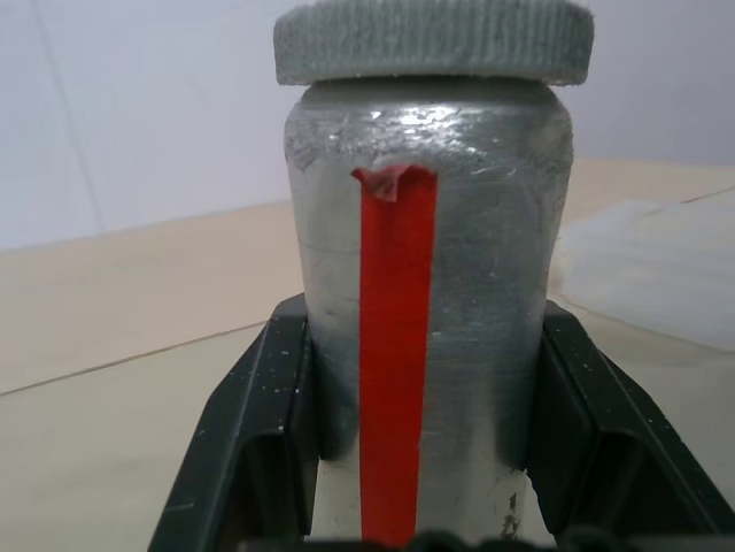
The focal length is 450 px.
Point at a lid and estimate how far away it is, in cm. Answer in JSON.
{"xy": [433, 41], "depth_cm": 5.3}
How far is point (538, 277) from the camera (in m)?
0.06
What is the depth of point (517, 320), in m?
0.06
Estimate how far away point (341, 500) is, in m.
0.08
